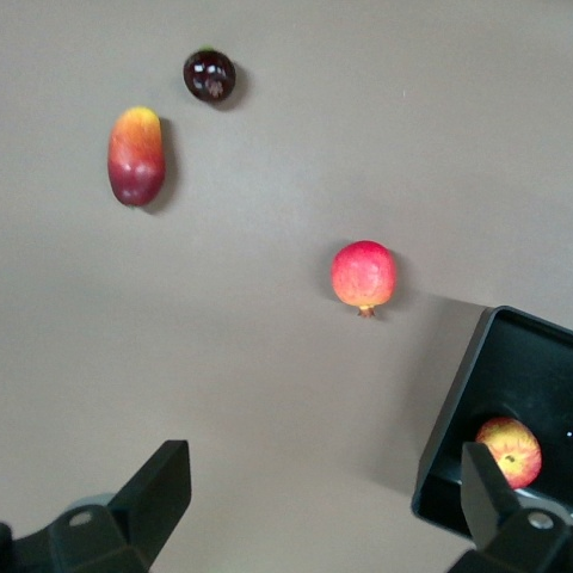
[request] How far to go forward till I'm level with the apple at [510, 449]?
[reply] about 12.7 in
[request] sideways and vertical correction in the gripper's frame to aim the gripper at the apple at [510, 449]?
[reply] right by 7.0 in, then down by 5.4 in
